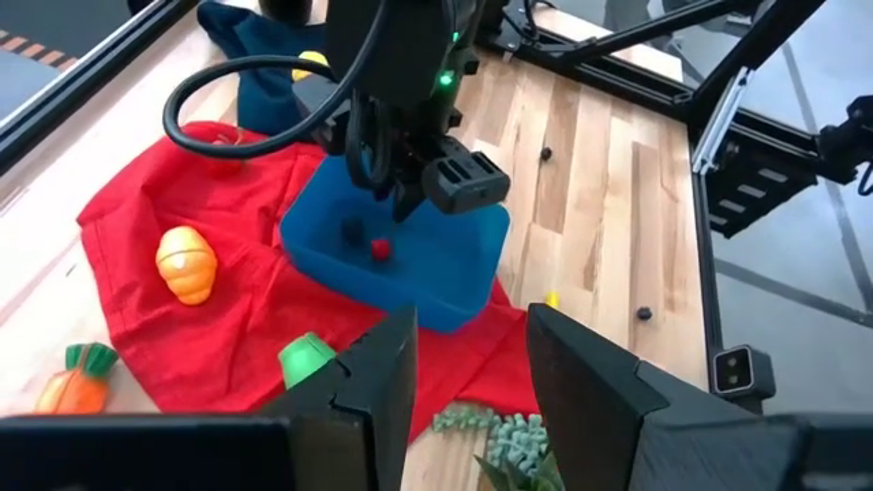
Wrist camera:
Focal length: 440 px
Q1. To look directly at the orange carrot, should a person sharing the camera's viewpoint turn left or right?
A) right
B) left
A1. B) left

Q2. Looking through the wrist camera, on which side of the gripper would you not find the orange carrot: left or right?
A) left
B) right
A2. B) right

